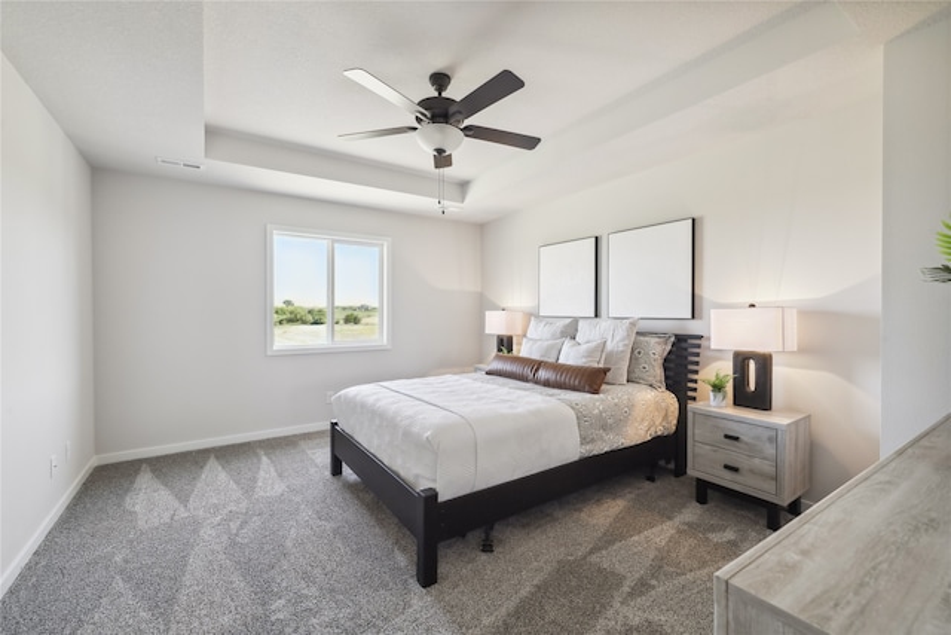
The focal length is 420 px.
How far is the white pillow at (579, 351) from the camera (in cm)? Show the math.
Edges: (560, 350), (604, 353)
Physical size ≈ 36.4 cm
Size in the image = √((604 − 560)² + (353 − 350)²) = 44 px
Depth = focal length × physical size ÷ size in the image = 420 × 36.4 ÷ 44 = 347.5 cm
